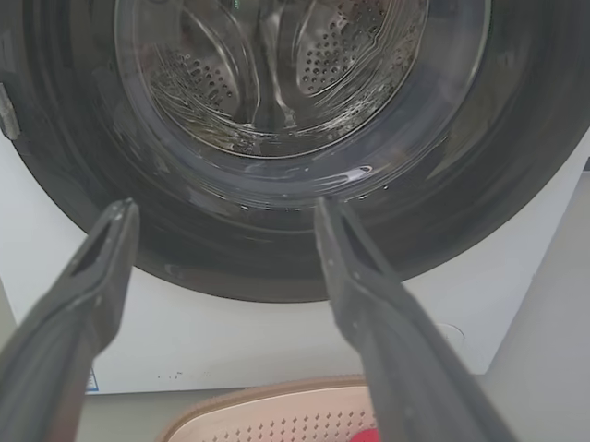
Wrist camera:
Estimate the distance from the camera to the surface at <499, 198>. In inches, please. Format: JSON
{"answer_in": 17.4}
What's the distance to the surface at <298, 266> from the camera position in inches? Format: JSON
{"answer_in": 18.3}
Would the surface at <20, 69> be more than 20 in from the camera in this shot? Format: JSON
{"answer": false}
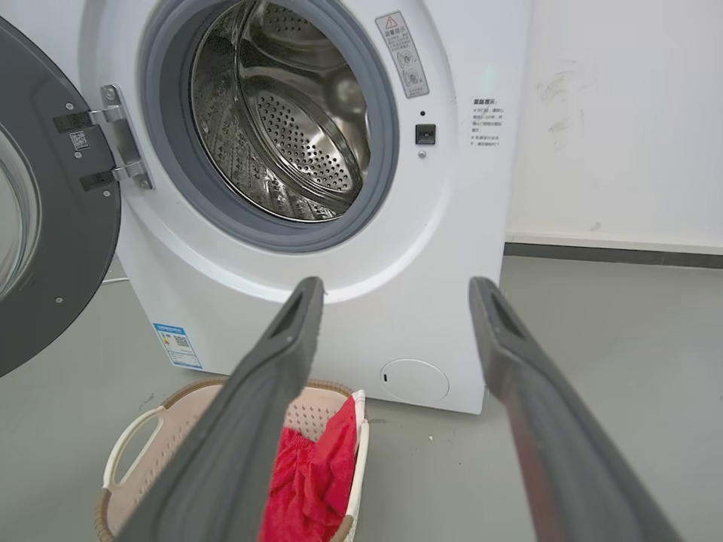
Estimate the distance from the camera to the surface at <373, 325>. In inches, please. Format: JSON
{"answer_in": 22.6}
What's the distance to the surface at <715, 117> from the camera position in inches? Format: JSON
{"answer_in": 30.2}
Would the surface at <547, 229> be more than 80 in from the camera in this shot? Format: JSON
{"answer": false}
